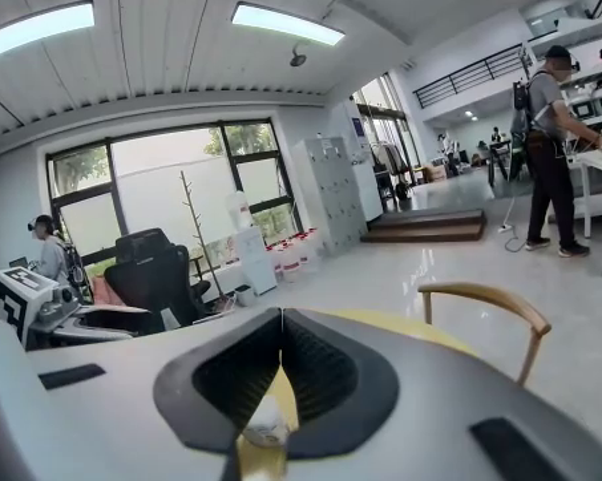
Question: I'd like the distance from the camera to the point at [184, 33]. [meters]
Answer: It's about 1.13 metres away.

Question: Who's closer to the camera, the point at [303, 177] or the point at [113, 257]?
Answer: The point at [113, 257] is nearer the lens.

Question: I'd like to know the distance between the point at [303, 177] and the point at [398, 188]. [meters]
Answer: It's about 2.71 metres.

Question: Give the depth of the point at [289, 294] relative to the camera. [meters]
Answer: 2.41 metres or so.

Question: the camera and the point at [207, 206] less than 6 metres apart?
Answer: yes

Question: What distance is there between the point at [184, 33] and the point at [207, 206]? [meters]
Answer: Approximately 2.25 metres.

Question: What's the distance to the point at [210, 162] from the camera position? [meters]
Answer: Its depth is about 2.76 metres.

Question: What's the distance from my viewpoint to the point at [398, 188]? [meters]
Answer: The camera is 4.52 metres from the point at [398, 188].

